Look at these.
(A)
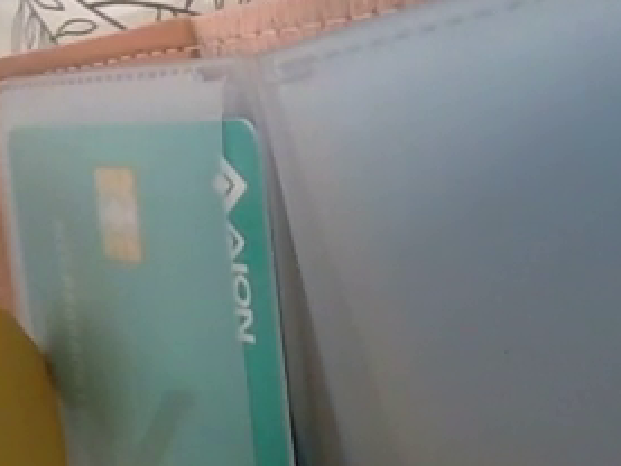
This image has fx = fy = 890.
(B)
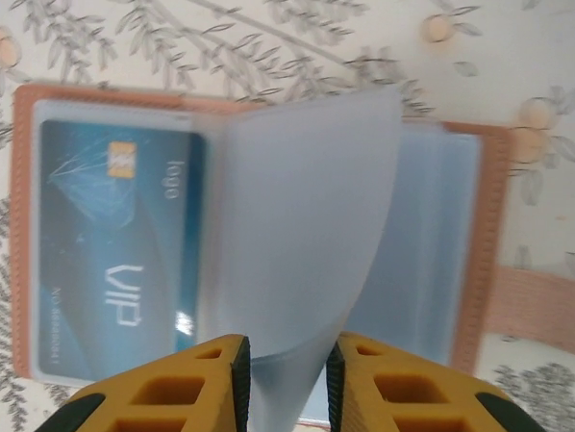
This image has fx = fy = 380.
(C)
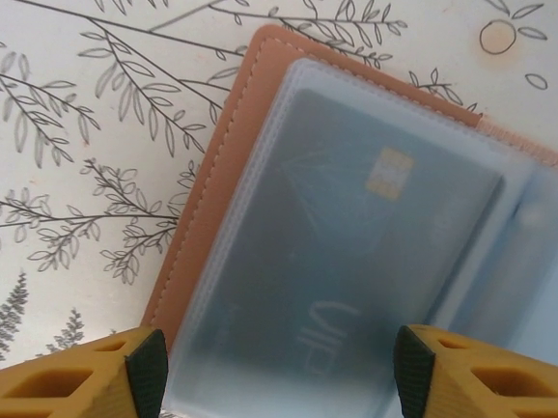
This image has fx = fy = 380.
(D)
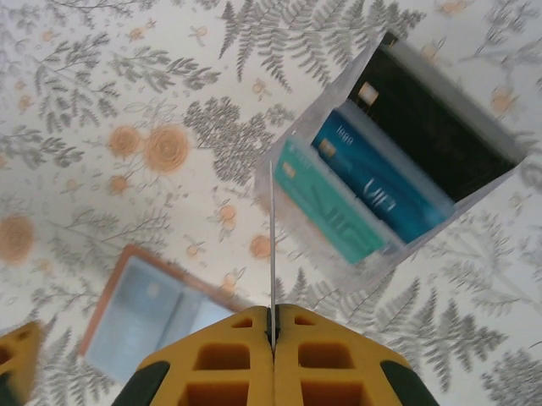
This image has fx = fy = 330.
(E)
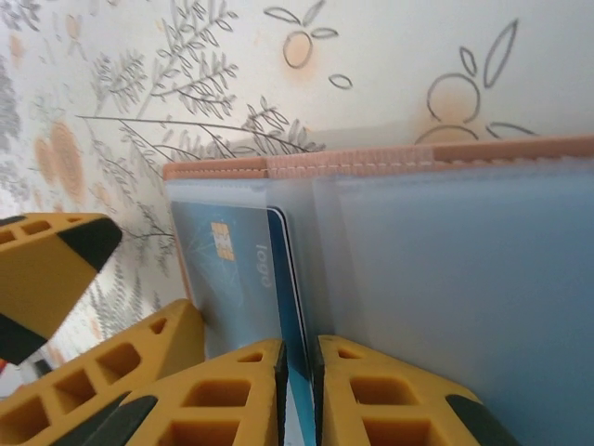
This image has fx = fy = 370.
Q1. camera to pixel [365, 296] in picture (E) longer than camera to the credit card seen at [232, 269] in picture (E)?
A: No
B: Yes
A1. A

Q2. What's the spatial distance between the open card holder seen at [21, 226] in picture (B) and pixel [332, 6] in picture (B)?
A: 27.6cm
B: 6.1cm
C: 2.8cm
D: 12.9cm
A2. D

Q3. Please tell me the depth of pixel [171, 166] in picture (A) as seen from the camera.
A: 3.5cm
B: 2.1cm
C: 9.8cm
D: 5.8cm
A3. C

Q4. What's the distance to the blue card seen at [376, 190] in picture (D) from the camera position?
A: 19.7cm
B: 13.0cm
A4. A

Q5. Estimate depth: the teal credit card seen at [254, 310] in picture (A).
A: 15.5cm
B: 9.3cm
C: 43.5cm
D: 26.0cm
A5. B

